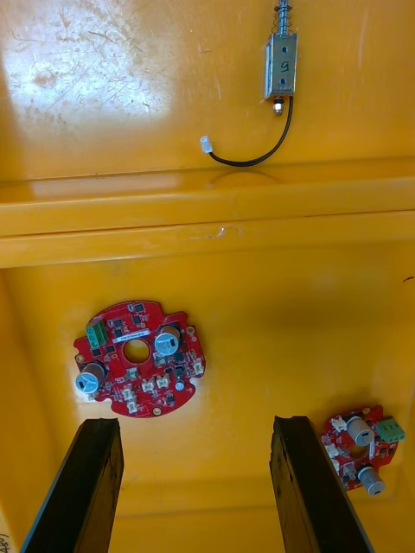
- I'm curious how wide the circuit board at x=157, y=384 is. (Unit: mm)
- Maybe 74 millimeters.
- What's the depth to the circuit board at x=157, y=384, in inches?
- Roughly 9.7 inches.
